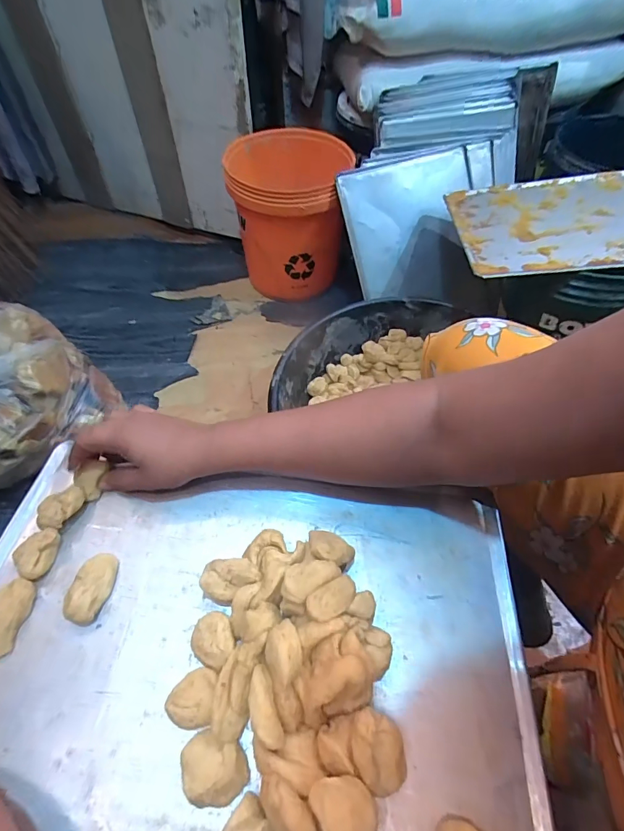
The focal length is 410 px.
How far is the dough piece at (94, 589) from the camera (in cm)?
33.5
